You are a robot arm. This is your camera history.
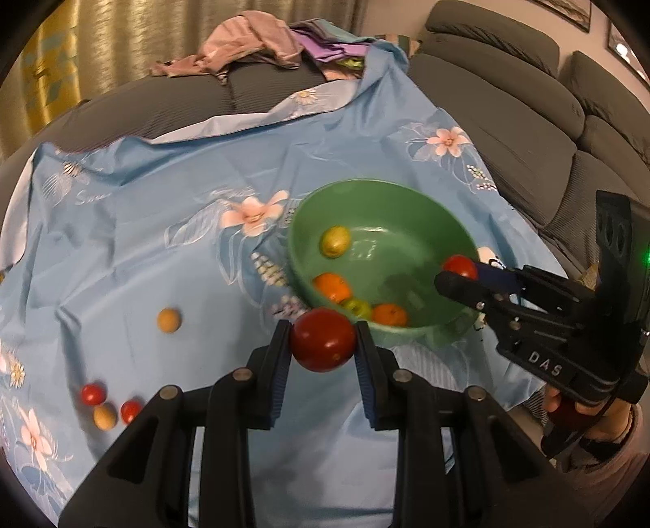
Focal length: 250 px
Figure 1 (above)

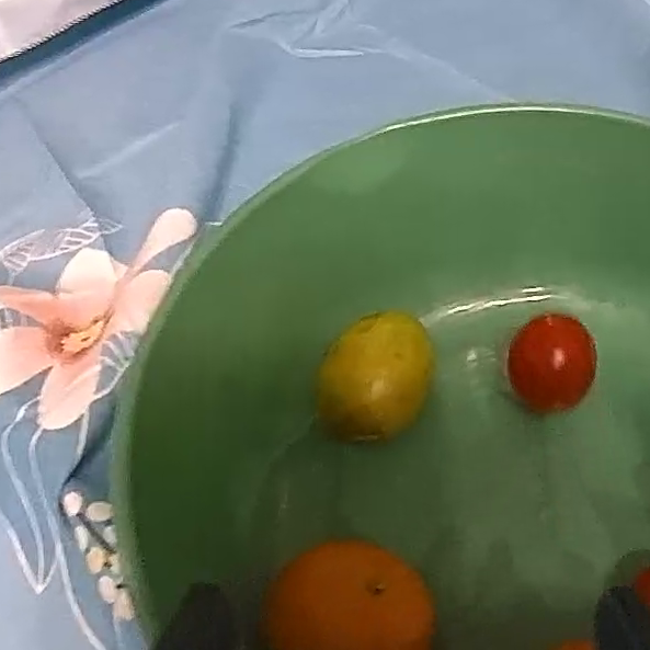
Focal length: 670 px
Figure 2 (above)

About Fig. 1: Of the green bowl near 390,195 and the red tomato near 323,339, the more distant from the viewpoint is the green bowl.
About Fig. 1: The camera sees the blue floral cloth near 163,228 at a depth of 10.9 in.
